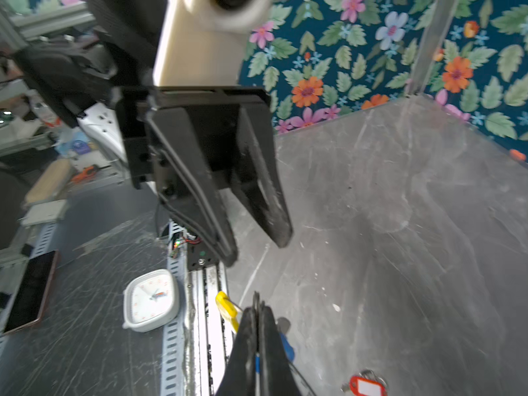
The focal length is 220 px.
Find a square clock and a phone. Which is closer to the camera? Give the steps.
Square clock: at (153, 300), depth ≈ 41.6 cm
Phone: at (30, 291), depth ≈ 50.0 cm
Compare the depths: 41.6 < 50.0
Answer: square clock
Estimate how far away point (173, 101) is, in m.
0.12
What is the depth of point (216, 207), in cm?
10.2
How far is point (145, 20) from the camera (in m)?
0.15
